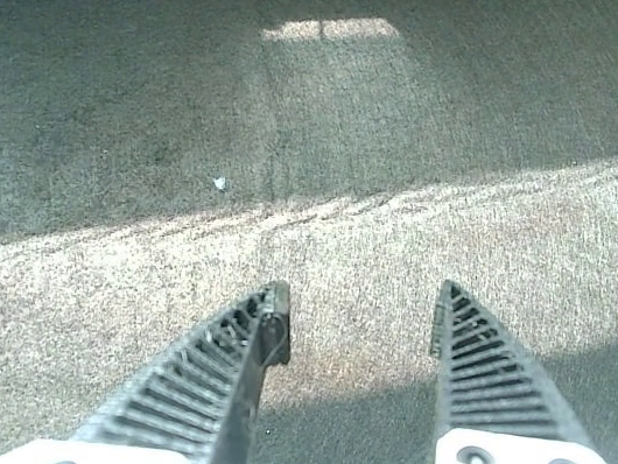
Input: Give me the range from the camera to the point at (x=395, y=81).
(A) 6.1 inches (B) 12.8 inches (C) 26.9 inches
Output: (B) 12.8 inches
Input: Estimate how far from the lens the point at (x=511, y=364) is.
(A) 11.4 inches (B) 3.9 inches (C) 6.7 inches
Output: (B) 3.9 inches
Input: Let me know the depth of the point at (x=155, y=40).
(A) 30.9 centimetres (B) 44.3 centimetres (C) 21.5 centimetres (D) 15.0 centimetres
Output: (A) 30.9 centimetres
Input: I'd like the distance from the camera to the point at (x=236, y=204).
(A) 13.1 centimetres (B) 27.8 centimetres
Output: (B) 27.8 centimetres
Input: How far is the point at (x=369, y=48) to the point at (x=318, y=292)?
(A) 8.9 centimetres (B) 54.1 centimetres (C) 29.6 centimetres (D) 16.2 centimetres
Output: (D) 16.2 centimetres
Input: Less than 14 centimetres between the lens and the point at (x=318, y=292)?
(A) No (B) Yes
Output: (A) No
